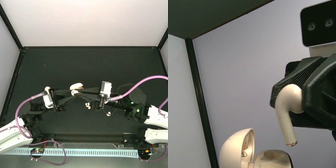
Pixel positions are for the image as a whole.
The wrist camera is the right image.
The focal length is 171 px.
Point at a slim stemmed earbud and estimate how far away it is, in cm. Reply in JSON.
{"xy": [285, 129], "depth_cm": 8.7}
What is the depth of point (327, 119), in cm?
10.6
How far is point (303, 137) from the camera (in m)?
0.73
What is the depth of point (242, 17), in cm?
83.1
